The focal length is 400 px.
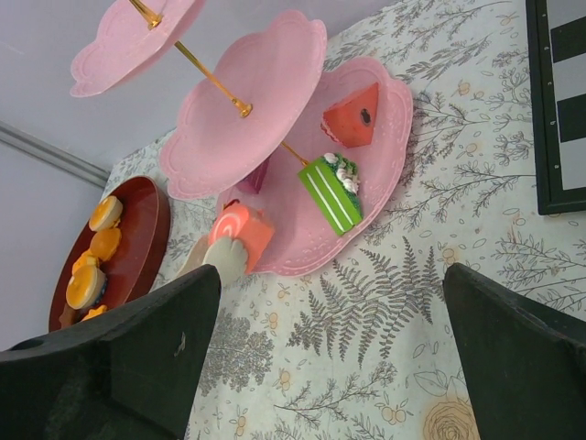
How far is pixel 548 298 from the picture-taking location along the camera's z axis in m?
0.234

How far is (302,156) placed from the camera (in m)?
0.455

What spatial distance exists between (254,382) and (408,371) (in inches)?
6.23

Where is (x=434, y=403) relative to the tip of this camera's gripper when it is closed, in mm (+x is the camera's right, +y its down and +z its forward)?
(81, 104, 107)

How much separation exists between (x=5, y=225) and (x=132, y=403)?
846mm

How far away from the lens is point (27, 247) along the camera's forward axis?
79.6 centimetres

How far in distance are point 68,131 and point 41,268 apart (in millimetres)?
267

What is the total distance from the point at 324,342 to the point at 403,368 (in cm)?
7.8

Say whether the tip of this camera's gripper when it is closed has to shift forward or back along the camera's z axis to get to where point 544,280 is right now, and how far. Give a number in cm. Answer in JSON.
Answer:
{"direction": "forward", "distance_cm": 9.1}

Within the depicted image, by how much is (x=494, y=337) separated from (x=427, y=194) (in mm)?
243

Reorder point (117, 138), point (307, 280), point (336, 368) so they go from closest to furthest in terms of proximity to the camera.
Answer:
point (336, 368), point (307, 280), point (117, 138)

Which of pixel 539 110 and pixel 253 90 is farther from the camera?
pixel 253 90

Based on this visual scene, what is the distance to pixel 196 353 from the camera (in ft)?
0.420

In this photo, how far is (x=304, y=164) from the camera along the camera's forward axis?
0.425 meters

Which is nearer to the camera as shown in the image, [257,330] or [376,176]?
[376,176]

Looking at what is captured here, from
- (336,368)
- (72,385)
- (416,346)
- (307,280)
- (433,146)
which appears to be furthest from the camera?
(307,280)

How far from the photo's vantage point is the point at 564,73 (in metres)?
0.266

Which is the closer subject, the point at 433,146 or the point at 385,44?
the point at 433,146

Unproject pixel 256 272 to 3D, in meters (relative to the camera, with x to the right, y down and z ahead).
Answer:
(-0.035, 0.053, 0.402)

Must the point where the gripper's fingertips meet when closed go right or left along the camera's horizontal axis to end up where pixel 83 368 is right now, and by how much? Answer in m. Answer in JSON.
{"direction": "left", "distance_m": 0.052}

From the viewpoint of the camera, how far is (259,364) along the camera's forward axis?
14.82 inches

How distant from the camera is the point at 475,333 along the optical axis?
112 millimetres

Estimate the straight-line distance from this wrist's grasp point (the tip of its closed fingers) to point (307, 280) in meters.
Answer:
0.234

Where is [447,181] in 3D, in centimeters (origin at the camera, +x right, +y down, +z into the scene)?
(12.9, -3.2, 31.9)

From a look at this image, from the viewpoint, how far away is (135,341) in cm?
9.2

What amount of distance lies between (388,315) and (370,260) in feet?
0.174

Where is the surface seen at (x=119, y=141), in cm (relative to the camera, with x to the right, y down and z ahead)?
(-34.2, -15.5, 82.4)
